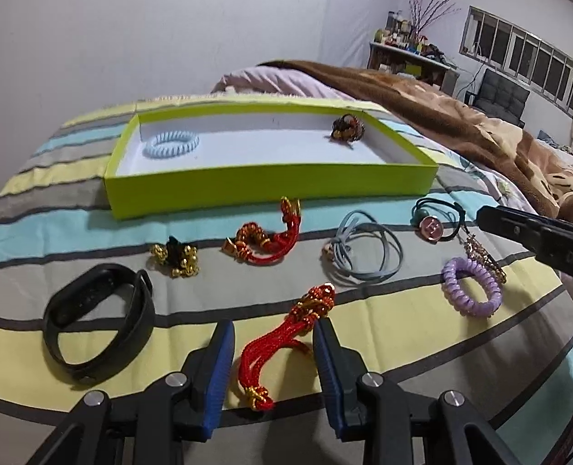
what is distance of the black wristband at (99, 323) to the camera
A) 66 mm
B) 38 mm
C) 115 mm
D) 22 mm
C

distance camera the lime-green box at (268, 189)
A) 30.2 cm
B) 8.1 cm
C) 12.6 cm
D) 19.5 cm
D

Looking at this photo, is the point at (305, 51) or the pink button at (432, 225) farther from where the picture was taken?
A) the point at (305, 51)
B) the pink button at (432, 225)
A

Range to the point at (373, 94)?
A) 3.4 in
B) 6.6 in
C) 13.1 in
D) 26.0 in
D

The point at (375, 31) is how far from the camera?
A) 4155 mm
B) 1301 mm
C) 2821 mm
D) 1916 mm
D

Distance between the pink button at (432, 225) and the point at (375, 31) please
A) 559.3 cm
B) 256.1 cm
B

